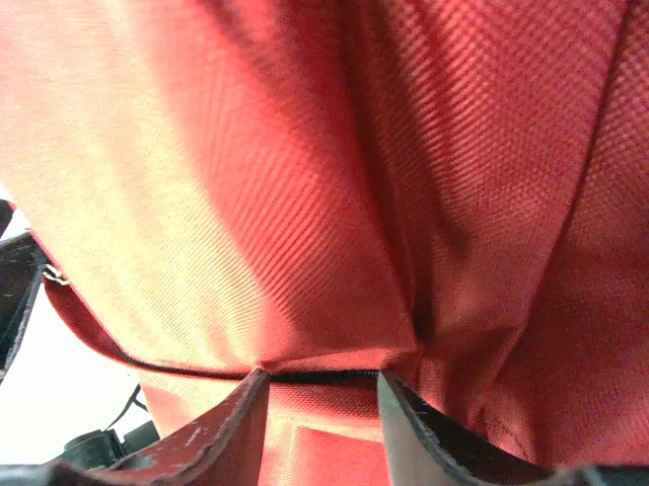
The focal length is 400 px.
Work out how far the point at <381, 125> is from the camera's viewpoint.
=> 102 mm.
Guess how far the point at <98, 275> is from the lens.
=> 158 mm.
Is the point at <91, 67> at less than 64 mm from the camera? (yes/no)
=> No.
